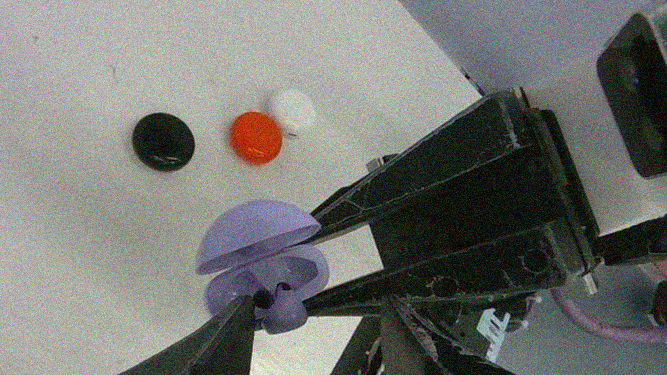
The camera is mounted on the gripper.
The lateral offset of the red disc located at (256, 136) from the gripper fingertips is five centimetres to the left.
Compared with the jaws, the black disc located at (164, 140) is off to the left.
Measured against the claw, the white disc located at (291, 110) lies left.
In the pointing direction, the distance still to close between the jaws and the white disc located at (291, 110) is twenty-eight centimetres.
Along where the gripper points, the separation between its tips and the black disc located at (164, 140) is twenty-one centimetres.
